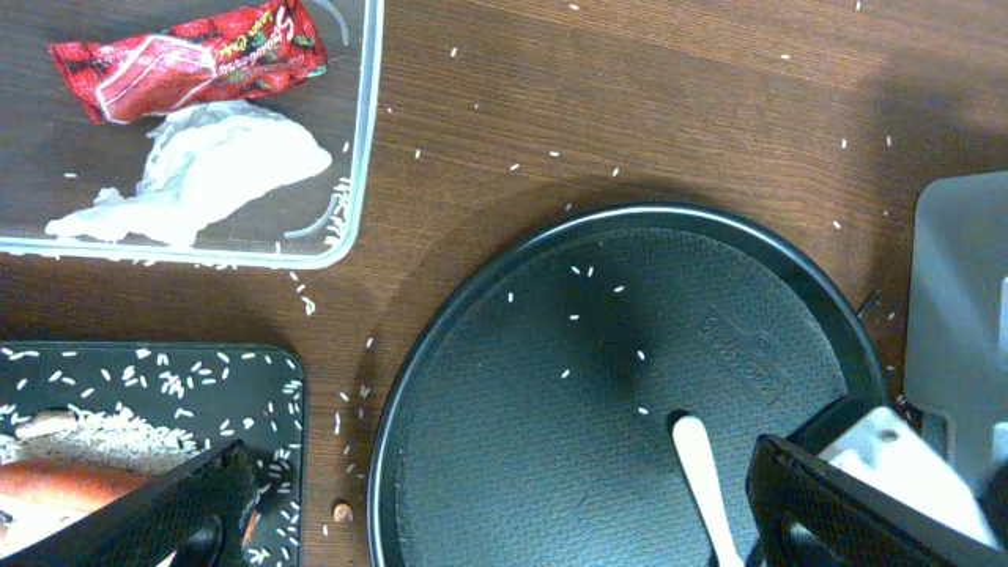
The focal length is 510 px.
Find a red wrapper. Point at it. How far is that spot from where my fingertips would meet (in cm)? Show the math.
Where the fingertips would meet: pixel (500, 465), depth ≈ 9.5 cm
Red wrapper: pixel (243, 54), depth ≈ 28.3 cm
Ahead = object depth − fingertip depth = 28.3 − 9.5 = 18.8 cm
Right of the fingertips ≈ -14.6 cm
Down from the fingertips ≈ -16.2 cm
Total distance = √(ahead² + right² + down²) = √(18.8² + (-14.6)² + (-16.2)²) = 28.8 cm
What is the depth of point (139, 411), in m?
0.28
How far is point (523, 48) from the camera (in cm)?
33.1
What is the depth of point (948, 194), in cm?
37.5
